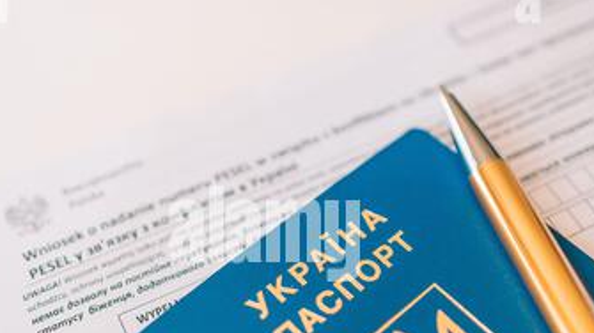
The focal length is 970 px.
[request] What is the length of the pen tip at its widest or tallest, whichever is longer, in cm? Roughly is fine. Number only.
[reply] 2
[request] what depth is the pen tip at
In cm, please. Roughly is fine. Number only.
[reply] 23
